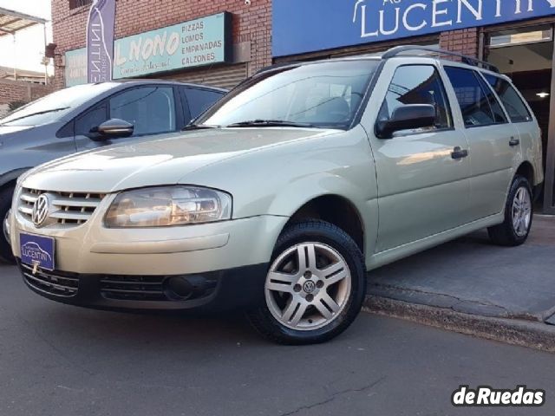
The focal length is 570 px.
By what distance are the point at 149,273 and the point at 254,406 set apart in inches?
31.3

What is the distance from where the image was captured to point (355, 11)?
8859 mm

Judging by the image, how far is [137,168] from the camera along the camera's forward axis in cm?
293

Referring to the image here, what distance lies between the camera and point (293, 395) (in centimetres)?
262

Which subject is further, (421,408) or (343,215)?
(343,215)

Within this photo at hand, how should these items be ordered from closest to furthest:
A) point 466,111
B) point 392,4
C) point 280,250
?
1. point 280,250
2. point 466,111
3. point 392,4

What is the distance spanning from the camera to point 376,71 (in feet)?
12.8

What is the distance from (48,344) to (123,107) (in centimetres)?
306

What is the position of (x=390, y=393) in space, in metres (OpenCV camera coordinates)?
(0.52, 0.86, 2.66)

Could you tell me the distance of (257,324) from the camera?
3.08 m

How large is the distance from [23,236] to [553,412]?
279 cm

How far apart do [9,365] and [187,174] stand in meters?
1.37

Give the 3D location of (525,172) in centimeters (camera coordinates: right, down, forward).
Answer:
(239, -35, 552)

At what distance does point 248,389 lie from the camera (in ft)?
8.81

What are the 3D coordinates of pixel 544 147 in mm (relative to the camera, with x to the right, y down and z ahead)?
(4187, -946, 9000)

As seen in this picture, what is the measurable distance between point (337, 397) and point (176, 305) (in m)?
0.88

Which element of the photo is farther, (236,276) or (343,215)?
(343,215)

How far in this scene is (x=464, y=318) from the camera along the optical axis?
3.48m

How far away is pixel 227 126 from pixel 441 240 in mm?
1790

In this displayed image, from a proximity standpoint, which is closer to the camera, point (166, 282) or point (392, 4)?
point (166, 282)

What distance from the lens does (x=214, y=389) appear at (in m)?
2.68

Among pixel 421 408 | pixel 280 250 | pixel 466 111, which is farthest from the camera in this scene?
pixel 466 111

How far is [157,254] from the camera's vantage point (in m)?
2.72
